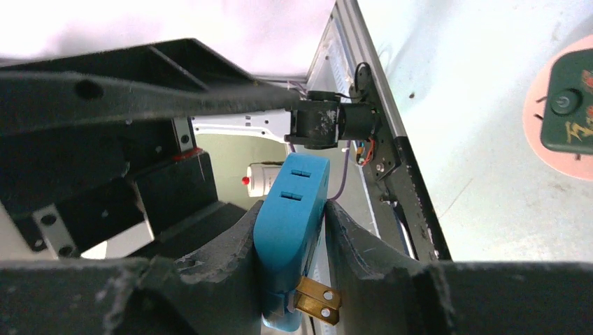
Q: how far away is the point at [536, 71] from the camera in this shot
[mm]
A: About 263mm
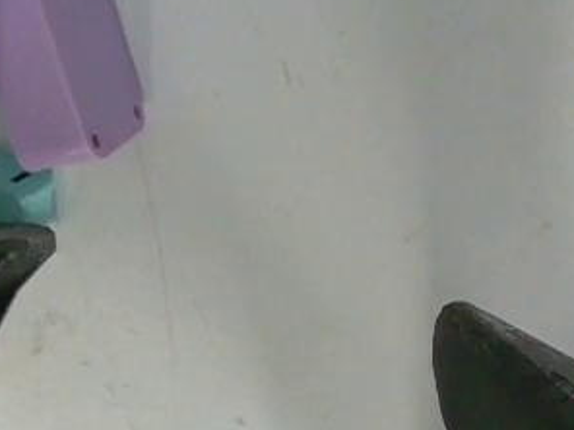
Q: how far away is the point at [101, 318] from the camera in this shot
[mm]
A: About 379mm
